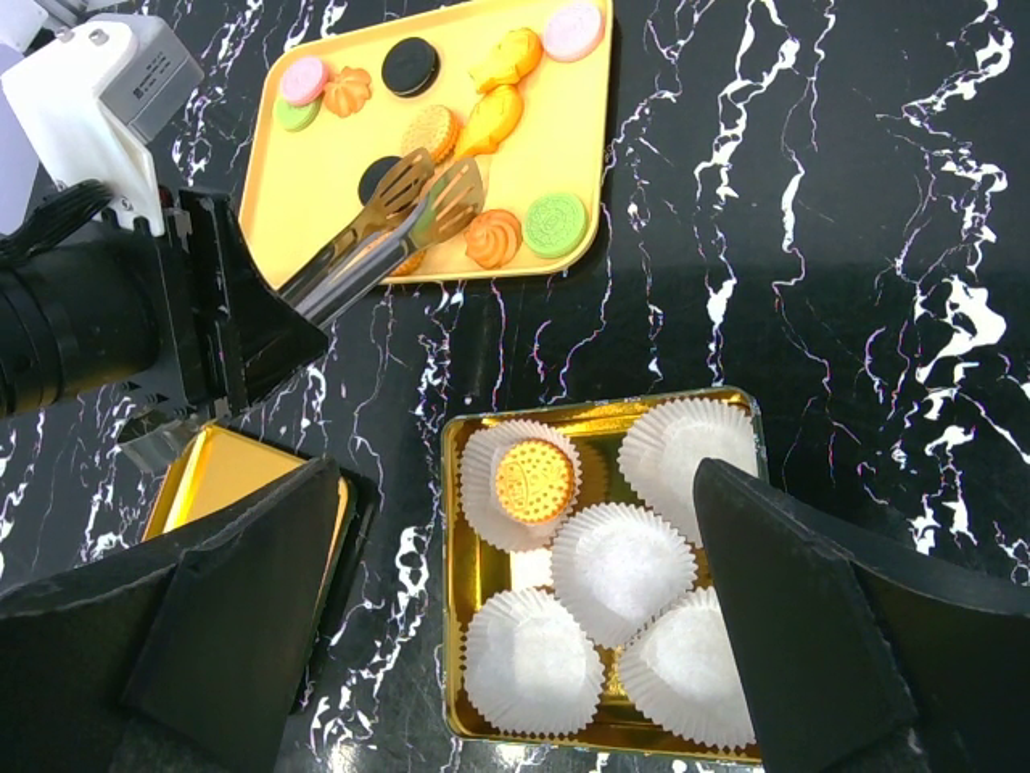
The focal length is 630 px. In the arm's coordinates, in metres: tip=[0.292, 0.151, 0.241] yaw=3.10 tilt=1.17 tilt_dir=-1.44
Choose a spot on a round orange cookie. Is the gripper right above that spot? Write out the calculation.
Round orange cookie: at (535, 482)
Going straight down, the gripper lands at: (665, 523)
Gap right in the picture ≈ -0.077 m
Gap up in the picture ≈ 0.027 m
Picture right, in the arm's axes = (cos(yaw), sin(yaw)) = (cos(3.10), sin(3.10)) = (-0.999, 0.042)
Picture up, in the arm's axes = (-sin(yaw), cos(yaw)) = (-0.042, -0.999)
Move = gap right × picture right + gap up × picture up = -0.077 × (-0.999, 0.042) + 0.027 × (-0.042, -0.999) = (0.076, -0.030) m
Goal = tip + move = (0.292, 0.151) + (0.076, -0.030) = (0.368, 0.121) m
Distance to move = √(0.076² + (-0.030)²) = 0.082 m
Lined up (within 0.02 m)? 0.082 ≥ 0.02, so no
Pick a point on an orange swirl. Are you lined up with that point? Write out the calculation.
Orange swirl: at (491, 237)
Going straight down, the gripper lands at: (665, 523)
Gap right in the picture ≈ -0.103 m
Gap up in the picture ≈ 0.189 m
Picture right, in the arm's axes = (cos(yaw), sin(yaw)) = (cos(3.10), sin(3.10)) = (-0.999, 0.042)
Picture up, in the arm's axes = (-sin(yaw), cos(yaw)) = (-0.042, -0.999)
Move = gap right × picture right + gap up × picture up = -0.103 × (-0.999, 0.042) + 0.189 × (-0.042, -0.999) = (0.095, -0.193) m
Goal = tip + move = (0.292, 0.151) + (0.095, -0.193) = (0.387, -0.042) m
Distance to move = √(0.095² + (-0.193)²) = 0.215 m
Lined up (within 0.02 m)? 0.215 ≥ 0.02, so no
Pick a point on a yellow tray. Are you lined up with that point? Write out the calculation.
Yellow tray: at (306, 173)
Going straight down, the gripper lands at: (665, 523)
Gap right in the picture ≈ -0.274 m
Gap up in the picture ≈ 0.290 m
Picture right, in the arm's axes = (cos(yaw), sin(yaw)) = (cos(3.10), sin(3.10)) = (-0.999, 0.042)
Picture up, in the arm's axes = (-sin(yaw), cos(yaw)) = (-0.042, -0.999)
Move = gap right × picture right + gap up × picture up = -0.274 × (-0.999, 0.042) + 0.290 × (-0.042, -0.999) = (0.262, -0.301) m
Goal = tip + move = (0.292, 0.151) + (0.262, -0.301) = (0.554, -0.150) m
Distance to move = √(0.262² + (-0.301)²) = 0.399 m
Lined up (within 0.02 m)? 0.399 ≥ 0.02, so no
